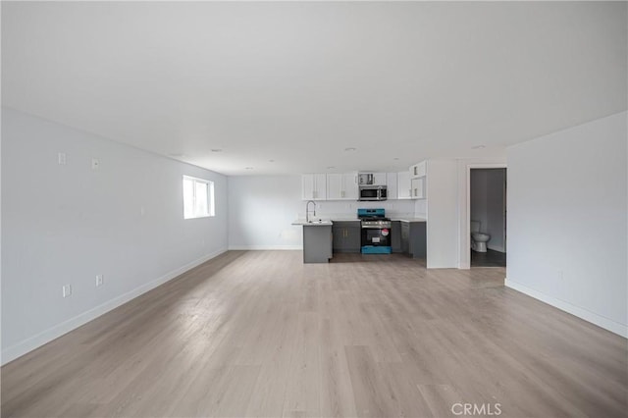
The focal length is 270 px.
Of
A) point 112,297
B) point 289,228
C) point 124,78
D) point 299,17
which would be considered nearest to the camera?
point 299,17

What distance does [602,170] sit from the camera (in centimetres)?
292

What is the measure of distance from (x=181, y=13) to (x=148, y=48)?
41 cm

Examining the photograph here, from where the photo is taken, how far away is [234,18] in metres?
1.30

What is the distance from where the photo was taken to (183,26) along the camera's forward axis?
4.41 feet

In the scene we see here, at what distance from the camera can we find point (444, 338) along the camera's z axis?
2703mm

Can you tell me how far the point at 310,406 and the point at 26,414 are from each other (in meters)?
1.85

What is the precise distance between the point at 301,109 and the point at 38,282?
3.05 meters

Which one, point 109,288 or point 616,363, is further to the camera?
point 109,288

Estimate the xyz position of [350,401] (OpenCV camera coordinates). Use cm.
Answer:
(25, 132, 185)

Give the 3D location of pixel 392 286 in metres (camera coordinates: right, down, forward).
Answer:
(1.29, 1.27, 4.47)

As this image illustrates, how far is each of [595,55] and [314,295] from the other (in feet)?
12.1

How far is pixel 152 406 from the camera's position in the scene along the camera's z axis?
1.82 meters

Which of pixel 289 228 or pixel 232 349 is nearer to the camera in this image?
pixel 232 349

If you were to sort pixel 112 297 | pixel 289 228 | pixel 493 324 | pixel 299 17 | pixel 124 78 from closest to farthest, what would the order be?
1. pixel 299 17
2. pixel 124 78
3. pixel 493 324
4. pixel 112 297
5. pixel 289 228

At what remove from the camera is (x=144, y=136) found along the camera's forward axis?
3.47m

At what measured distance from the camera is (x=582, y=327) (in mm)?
2922

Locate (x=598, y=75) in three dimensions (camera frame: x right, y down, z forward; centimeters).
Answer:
(202, -95, 193)

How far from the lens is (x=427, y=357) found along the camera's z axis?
2357 mm

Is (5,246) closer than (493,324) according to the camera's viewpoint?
Yes

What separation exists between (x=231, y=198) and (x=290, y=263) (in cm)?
310

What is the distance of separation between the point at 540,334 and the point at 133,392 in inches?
146

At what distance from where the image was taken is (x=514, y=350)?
8.09ft
